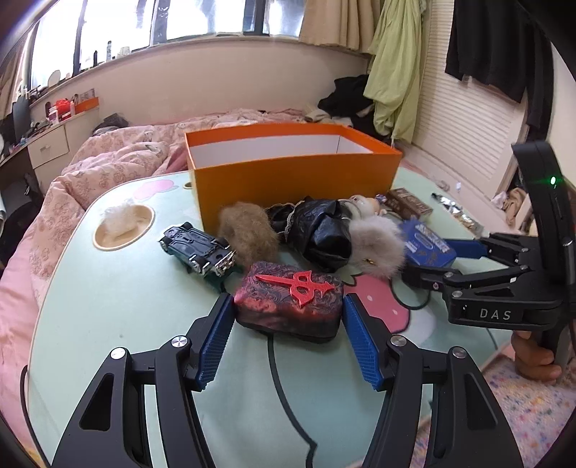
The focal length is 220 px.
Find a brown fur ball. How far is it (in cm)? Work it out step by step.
Pixel: (248, 234)
Edges: (230, 244), (269, 224)
Size in the image = √((269 - 230)² + (244 - 224)²) = 44 px
True size ≈ 3.1 cm
Distance = focal length · true size / size in the image = 220 · 3.1 / 44 = 15.5 cm
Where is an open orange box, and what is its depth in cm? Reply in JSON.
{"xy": [292, 173], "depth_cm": 18.2}
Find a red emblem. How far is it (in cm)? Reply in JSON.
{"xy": [304, 295], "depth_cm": 10.7}
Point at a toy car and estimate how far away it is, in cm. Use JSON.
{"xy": [198, 248], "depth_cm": 14.4}
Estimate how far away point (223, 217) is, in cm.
15.6
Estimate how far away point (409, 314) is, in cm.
14.3
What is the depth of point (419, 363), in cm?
5.7
